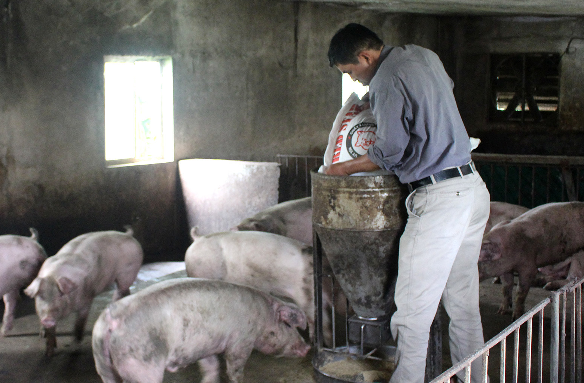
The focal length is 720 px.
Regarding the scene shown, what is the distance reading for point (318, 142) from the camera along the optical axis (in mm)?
9848

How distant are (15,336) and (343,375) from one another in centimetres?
245

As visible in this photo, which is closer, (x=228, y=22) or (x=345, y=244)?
(x=345, y=244)

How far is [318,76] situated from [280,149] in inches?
51.0

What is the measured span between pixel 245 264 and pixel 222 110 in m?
3.85

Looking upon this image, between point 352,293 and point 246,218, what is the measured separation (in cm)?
222

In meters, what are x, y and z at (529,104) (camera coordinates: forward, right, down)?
(11.65, 3.83, -1.40)

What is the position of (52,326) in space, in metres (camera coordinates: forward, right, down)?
(4.42, -1.48, 0.84)

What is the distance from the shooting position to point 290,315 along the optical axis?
4054 millimetres

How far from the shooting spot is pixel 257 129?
881 cm

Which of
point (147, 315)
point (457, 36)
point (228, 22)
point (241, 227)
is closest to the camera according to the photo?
point (147, 315)

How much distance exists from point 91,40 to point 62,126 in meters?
0.89

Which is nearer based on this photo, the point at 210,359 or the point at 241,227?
the point at 210,359

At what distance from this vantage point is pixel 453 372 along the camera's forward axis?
2.14 meters

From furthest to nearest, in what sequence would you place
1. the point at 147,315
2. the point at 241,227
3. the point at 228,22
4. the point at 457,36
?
1. the point at 457,36
2. the point at 228,22
3. the point at 241,227
4. the point at 147,315

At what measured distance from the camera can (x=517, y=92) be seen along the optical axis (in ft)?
38.4

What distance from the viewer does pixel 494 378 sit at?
4205mm

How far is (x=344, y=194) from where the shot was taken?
3508mm

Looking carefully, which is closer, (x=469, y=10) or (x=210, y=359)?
(x=210, y=359)

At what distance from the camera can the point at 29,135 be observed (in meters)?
6.35

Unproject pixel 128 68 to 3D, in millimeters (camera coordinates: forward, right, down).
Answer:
(7381, -1695, -1277)

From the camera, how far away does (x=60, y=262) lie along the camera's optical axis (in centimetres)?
460

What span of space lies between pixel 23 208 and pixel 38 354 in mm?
2038
